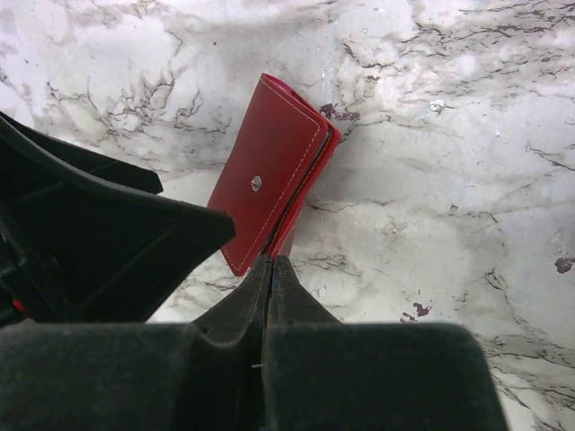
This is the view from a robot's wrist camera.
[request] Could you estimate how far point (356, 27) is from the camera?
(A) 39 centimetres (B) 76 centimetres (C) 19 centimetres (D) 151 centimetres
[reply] C
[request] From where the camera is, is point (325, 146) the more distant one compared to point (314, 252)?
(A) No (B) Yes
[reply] A
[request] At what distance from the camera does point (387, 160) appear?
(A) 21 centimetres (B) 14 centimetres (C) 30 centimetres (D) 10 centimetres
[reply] A
